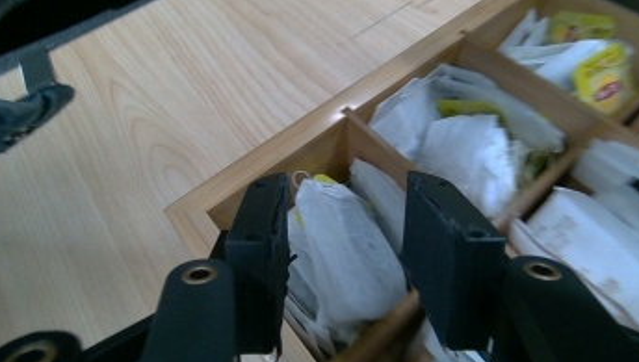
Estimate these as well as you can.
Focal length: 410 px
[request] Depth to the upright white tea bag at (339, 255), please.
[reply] About 5.7 inches.
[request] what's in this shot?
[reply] A dark two-fingered gripper is over a divided wooden box of white packets, some with yellow tags or labels, on a light wood-grain surface.
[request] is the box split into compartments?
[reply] Yes, wooden dividers split it into several compartments.
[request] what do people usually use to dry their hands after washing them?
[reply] A towel.
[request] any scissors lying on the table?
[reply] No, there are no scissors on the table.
